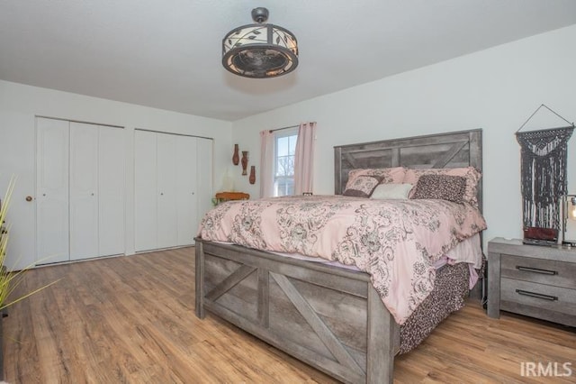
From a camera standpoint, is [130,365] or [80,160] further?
[80,160]

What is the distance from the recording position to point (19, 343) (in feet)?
6.77

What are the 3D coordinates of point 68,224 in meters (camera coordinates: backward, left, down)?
(-4.28, 3.17, 0.46)

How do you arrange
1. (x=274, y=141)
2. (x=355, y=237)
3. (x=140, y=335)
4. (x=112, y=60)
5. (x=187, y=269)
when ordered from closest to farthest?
(x=355, y=237)
(x=140, y=335)
(x=112, y=60)
(x=187, y=269)
(x=274, y=141)

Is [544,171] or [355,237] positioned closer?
[355,237]

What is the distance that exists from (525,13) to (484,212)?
67.1 inches

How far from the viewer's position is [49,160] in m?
4.13

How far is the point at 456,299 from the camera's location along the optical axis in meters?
2.33

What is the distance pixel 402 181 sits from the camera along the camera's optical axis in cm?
319

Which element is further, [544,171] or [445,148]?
[445,148]

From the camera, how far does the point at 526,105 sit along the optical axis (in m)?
2.70

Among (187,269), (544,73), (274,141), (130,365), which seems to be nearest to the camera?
(130,365)

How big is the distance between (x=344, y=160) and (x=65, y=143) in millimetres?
3964

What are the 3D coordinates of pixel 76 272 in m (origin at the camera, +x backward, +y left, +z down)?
(-3.81, 2.72, 1.04)

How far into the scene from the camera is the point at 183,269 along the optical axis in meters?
3.99

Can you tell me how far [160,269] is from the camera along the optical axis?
3.99 metres

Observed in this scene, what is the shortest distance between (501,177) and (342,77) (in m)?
2.03

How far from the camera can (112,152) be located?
182 inches

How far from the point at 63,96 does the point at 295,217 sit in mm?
4274

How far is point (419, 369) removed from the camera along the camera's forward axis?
5.84ft

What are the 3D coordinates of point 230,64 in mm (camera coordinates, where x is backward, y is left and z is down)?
(-2172, 419, -934)

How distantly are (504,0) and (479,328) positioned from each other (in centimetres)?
246

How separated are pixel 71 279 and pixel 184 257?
1493mm
